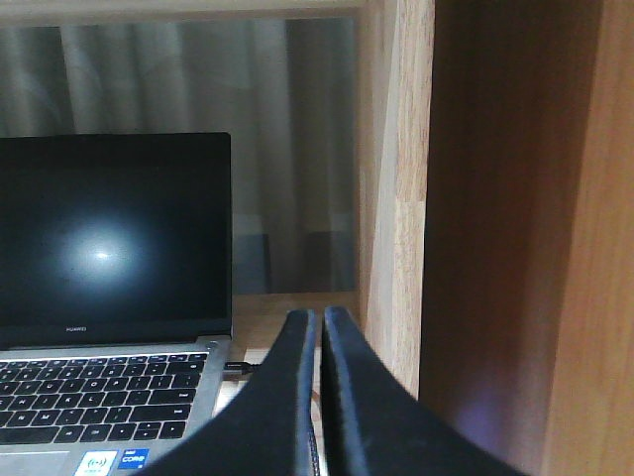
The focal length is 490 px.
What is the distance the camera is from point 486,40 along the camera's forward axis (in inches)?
16.37

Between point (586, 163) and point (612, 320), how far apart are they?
0.306 ft

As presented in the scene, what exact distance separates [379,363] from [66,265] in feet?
1.606

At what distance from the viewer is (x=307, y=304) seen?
1.911ft

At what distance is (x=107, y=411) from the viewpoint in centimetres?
39.3

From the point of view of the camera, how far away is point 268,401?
76mm

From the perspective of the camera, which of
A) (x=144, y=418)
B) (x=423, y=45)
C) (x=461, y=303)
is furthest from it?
(x=461, y=303)

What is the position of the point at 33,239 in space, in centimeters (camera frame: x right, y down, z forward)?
(-29.1, 1.7, 50.3)

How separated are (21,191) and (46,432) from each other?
256mm

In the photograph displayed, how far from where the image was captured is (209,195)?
1.680 ft

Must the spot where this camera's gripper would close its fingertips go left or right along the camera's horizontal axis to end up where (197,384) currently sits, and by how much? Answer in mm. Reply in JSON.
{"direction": "left", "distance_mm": 103}

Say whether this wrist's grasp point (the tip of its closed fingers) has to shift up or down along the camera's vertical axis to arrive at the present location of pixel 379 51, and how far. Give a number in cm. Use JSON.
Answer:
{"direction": "up", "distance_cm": 14.2}

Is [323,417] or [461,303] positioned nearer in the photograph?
[323,417]

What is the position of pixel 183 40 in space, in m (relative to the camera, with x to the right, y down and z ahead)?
(-0.168, -0.228, 0.613)

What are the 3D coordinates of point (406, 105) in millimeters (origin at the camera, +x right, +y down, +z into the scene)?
(47, -63, 263)

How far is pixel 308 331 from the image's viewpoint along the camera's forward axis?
0.101 metres

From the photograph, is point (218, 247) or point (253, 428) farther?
point (218, 247)

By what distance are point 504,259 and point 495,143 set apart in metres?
0.099

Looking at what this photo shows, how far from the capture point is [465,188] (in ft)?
1.607

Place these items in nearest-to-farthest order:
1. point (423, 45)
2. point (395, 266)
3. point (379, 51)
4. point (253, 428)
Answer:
point (253, 428) → point (423, 45) → point (395, 266) → point (379, 51)

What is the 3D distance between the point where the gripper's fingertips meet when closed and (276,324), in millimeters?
427

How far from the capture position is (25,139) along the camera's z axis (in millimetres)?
519

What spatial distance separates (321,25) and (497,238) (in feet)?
1.174

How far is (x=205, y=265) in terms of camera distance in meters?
0.502

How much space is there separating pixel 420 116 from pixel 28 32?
0.562 m

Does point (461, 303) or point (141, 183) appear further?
point (461, 303)

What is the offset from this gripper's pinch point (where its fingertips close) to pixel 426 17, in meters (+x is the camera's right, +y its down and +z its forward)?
(0.055, -0.134, 0.129)
